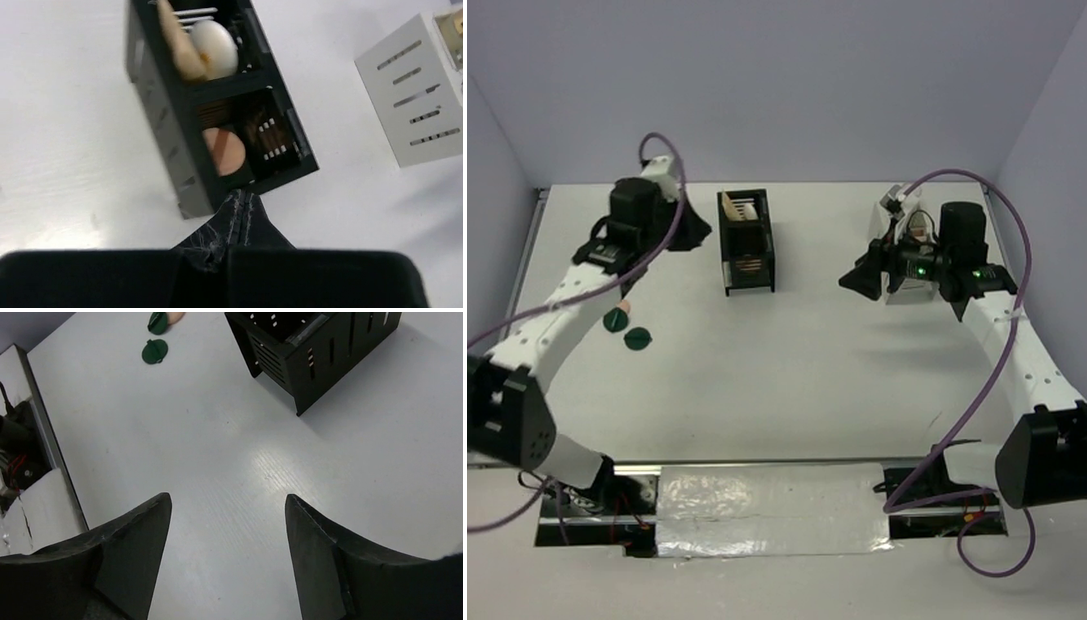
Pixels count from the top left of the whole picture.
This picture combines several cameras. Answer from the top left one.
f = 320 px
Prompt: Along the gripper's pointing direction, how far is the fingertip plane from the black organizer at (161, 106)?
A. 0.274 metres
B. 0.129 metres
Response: B

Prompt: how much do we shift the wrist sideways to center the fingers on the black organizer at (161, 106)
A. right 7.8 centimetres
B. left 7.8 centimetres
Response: B

